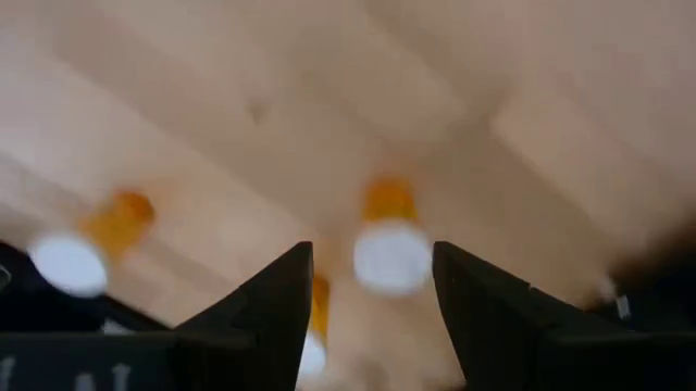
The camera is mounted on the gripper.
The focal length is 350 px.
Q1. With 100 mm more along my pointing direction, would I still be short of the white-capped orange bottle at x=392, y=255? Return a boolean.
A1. false

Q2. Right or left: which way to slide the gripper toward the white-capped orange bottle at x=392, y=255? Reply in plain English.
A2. Right!

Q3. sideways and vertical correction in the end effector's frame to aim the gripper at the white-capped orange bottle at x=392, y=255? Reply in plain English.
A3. It's 12 mm to the right and 42 mm down.

